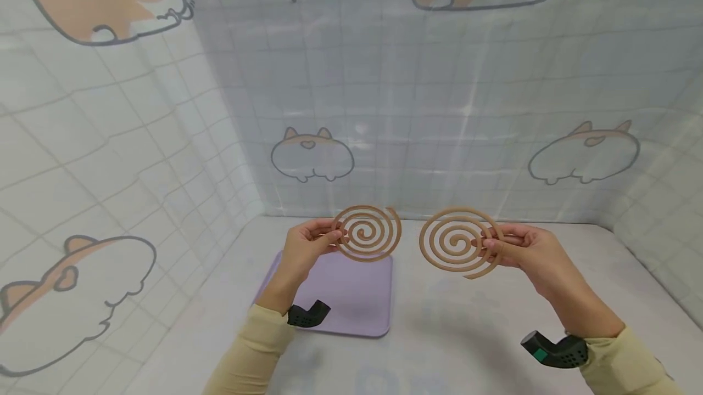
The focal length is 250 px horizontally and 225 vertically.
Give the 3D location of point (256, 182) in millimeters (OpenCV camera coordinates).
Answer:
(-295, -47, 721)

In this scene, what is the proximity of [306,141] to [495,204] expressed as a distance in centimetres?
51.2

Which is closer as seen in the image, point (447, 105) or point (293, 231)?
point (293, 231)

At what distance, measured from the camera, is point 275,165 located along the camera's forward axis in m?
0.659

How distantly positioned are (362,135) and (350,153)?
60 millimetres

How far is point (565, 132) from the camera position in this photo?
521 mm

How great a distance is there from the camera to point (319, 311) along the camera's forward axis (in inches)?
14.91

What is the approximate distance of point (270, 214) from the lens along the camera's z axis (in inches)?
31.92

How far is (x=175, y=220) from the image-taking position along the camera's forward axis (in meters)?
0.498

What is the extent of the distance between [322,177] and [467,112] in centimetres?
38.0

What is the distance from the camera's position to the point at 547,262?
292 mm

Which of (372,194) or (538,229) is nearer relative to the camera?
(538,229)

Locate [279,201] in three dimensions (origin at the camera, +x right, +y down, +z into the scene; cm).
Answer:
(-24.5, 1.4, 76.2)

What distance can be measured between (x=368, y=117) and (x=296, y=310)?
42.5 centimetres

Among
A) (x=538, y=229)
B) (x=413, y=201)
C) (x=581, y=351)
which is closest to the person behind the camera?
(x=581, y=351)

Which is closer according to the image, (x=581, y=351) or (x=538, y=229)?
(x=581, y=351)

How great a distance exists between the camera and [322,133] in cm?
57.8

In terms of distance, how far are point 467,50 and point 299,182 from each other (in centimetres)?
49.7

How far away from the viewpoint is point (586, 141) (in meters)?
0.531

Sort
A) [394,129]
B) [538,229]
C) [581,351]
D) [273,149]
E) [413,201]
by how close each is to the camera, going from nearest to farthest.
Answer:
[581,351], [538,229], [394,129], [273,149], [413,201]

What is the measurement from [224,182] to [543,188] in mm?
796

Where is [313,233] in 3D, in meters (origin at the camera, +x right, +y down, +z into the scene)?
(-0.076, 0.063, 0.410)

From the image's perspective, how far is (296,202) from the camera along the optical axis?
2.474 ft
